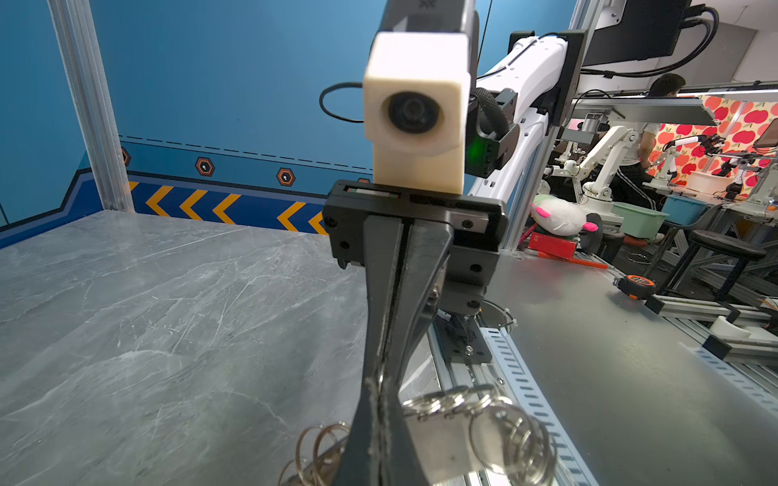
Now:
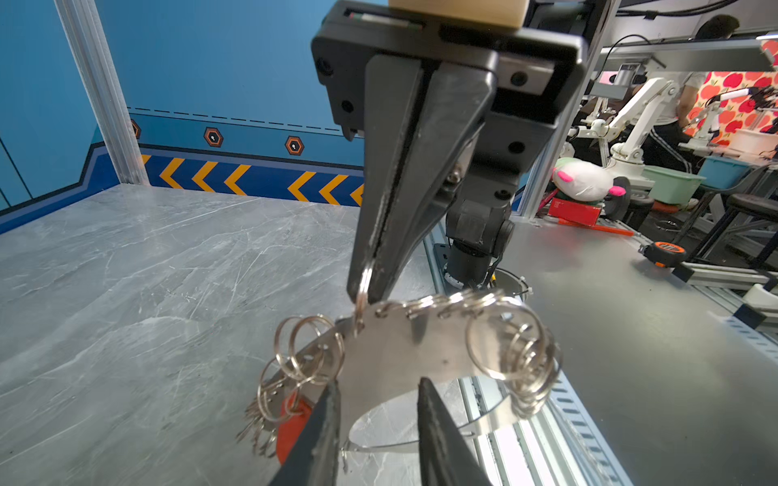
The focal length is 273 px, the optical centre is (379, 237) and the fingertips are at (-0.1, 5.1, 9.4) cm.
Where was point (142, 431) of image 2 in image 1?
[115, 478]
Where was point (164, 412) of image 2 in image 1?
[140, 455]
